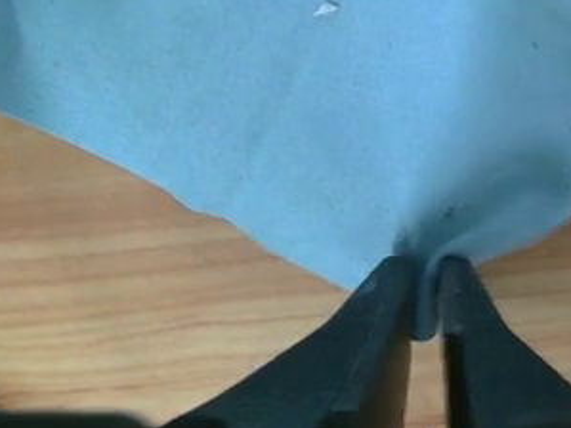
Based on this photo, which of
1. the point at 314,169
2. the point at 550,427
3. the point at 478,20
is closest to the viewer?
the point at 550,427

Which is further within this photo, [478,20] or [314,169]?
[314,169]

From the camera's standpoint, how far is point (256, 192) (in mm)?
153

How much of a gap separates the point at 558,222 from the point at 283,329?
2.43 inches

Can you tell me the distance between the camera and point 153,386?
189 mm

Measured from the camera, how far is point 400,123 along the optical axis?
0.136 meters

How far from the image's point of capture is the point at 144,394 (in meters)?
0.191

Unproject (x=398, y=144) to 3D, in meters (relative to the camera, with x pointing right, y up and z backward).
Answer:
(0.019, 0.012, -0.138)

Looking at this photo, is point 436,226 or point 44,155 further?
point 44,155

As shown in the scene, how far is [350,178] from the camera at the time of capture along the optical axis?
0.474ft

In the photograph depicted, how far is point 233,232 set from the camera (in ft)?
0.529

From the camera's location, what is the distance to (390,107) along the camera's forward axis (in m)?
0.136

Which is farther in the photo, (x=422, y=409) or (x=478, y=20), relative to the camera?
(x=422, y=409)

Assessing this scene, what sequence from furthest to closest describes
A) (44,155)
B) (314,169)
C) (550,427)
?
1. (44,155)
2. (314,169)
3. (550,427)

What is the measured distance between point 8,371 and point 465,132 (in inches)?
4.83

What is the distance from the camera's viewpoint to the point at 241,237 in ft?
0.529

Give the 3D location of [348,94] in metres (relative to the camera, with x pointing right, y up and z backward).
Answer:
(0.011, 0.020, -0.137)

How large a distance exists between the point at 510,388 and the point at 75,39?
99 mm

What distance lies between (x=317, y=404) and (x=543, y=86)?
0.066 metres

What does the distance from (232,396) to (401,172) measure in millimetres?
62

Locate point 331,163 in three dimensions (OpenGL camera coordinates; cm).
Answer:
(0.9, 0.9, -14.5)

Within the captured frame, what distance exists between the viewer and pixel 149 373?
0.187 m
